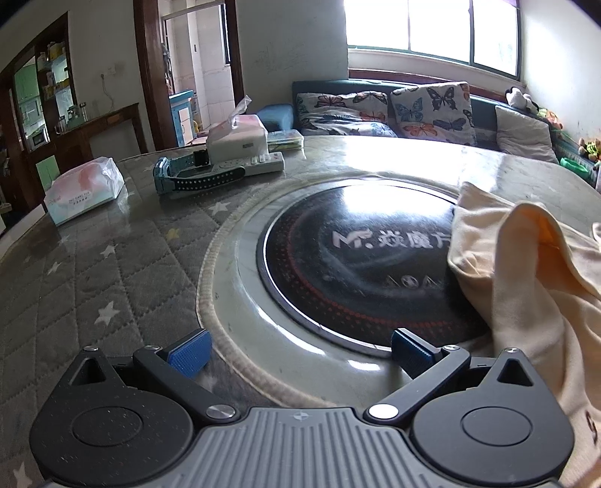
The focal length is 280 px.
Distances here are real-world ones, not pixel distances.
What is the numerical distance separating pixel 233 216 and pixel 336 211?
104 millimetres

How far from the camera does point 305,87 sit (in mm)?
1654

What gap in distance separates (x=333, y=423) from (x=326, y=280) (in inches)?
5.70

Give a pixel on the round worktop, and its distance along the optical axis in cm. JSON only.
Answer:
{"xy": [113, 270], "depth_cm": 21.9}

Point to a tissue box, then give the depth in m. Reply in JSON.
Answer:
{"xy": [237, 140], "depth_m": 0.357}

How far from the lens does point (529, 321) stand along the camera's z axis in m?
0.118

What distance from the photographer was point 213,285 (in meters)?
0.201

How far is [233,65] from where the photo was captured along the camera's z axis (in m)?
1.641

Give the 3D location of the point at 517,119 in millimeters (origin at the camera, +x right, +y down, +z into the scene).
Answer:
(1663, -1109, 1423)

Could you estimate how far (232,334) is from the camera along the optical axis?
166 millimetres

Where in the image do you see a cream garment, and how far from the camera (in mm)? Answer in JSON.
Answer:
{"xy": [526, 285], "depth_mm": 135}

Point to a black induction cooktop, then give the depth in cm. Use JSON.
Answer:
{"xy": [357, 255], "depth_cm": 22.1}

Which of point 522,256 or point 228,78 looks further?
point 228,78

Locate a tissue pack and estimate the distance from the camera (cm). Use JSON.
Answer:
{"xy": [85, 190], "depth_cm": 31.5}

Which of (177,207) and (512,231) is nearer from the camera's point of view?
(512,231)

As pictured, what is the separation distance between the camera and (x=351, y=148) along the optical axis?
1.413 feet

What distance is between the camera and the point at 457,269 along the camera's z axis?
0.182 metres

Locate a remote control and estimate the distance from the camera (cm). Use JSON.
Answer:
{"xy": [250, 165], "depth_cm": 34.2}

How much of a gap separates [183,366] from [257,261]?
0.125m

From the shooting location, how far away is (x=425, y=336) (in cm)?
15.8

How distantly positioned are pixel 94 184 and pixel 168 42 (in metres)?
4.302

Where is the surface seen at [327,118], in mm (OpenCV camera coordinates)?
(162, -902, 1555)

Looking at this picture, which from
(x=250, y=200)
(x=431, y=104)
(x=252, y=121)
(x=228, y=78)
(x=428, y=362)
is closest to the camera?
(x=428, y=362)
